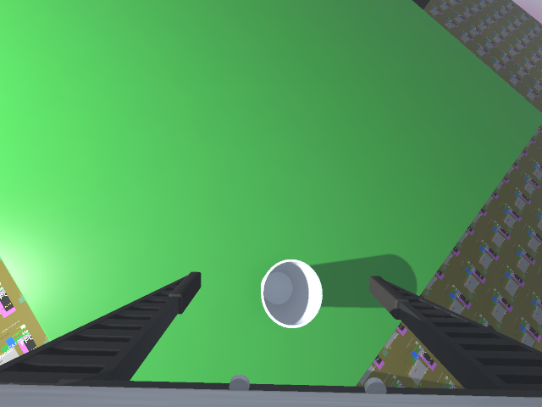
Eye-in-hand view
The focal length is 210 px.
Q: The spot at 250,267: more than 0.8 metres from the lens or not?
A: No.
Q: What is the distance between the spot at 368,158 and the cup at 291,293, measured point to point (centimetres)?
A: 33.2 centimetres.
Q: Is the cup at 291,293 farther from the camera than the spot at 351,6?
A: No.
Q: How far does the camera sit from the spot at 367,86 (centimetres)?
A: 53.8 centimetres.
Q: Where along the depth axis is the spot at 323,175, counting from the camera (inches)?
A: 16.9 inches.
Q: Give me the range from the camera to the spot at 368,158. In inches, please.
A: 18.3 inches.
